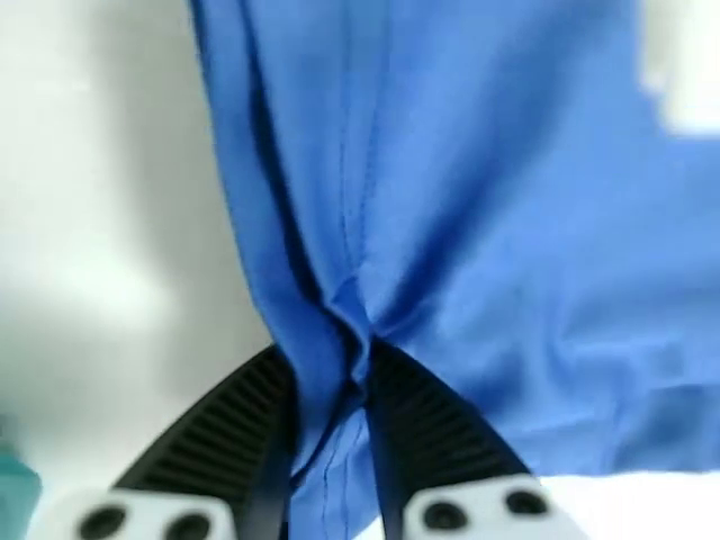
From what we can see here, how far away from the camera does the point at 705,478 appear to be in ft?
0.651

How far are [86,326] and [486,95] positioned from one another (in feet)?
0.369

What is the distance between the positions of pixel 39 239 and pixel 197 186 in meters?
0.039

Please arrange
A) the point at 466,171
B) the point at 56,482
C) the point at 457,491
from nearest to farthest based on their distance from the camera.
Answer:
the point at 457,491 < the point at 466,171 < the point at 56,482

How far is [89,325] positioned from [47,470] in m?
0.066

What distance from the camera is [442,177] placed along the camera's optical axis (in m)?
0.118

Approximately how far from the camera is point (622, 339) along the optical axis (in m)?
0.146

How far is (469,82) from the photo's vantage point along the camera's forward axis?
108mm

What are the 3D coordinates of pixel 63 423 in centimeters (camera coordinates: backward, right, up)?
(-15.1, -8.7, -4.5)

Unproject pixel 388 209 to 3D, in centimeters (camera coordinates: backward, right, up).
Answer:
(-12.0, 0.7, 1.4)

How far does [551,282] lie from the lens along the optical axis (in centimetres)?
13.4

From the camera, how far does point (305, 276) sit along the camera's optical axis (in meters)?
0.123

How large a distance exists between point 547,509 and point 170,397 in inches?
4.32

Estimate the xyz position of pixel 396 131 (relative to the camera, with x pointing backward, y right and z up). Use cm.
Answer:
(-11.1, 0.8, 3.0)

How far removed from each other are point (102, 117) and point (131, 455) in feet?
0.359

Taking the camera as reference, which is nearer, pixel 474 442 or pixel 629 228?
pixel 474 442

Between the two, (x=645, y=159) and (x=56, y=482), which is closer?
(x=645, y=159)

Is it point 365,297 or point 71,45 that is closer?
point 71,45

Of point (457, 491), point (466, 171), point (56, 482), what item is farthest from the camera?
point (56, 482)

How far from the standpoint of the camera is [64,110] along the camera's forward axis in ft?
0.329

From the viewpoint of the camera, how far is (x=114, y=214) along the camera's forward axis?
114 millimetres

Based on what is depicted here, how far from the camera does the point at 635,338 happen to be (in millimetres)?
146

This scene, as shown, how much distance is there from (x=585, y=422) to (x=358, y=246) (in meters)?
0.098
